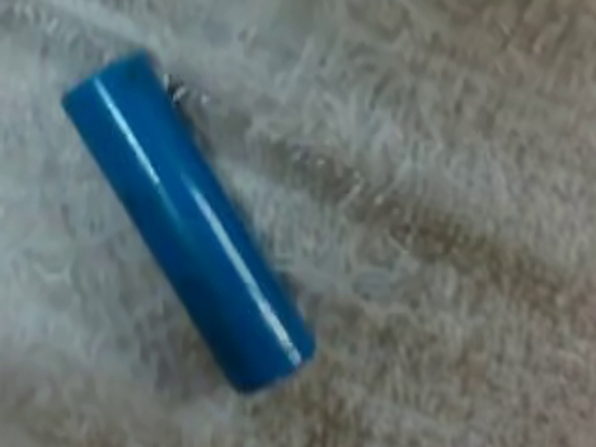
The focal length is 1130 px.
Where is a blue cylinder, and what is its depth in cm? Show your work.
Position in the image: (135, 131)
Edge pixels: (100, 73), (281, 379)
Size in the image = sqrt((281 - 100)^2 + (379 - 73)^2) = 356 px
Physical size: about 6.4 cm
Distance = focal length * physical size / size in the image = 1130 * 6.4 / 356 = 20.3 cm
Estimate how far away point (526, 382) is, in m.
0.228
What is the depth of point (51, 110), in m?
0.214
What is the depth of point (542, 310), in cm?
22.8
